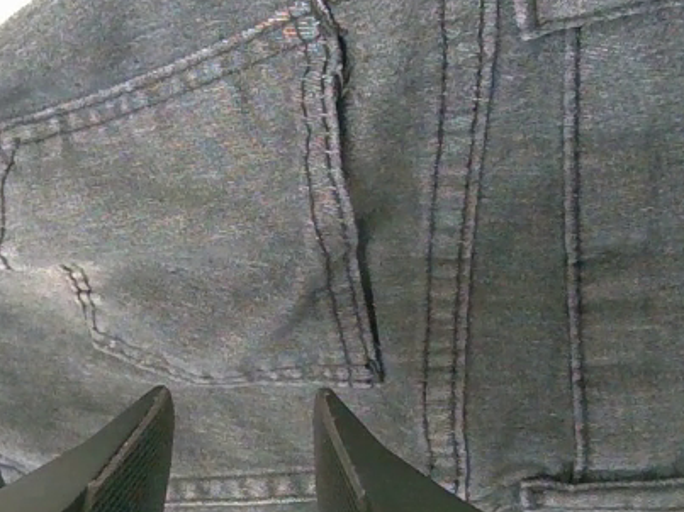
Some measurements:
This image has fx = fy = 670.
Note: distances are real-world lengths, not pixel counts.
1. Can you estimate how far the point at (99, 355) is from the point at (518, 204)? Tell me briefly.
Around 161 mm.
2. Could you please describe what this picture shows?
A close-up of worn grey denim clothing with stitched seams and a pocket, with two dark gripper fingers reaching in from the bottom edge.
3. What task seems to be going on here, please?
Handling a denim garment
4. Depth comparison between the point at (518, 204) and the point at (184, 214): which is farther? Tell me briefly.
That's the point at (184, 214).
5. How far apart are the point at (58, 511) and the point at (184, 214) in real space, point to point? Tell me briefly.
The distance is about 139 mm.
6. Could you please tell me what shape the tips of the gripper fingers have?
They taper to narrow, blunt points.
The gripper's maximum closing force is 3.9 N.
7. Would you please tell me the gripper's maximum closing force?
3.9 N
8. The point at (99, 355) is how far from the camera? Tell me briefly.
Approximately 244 mm.
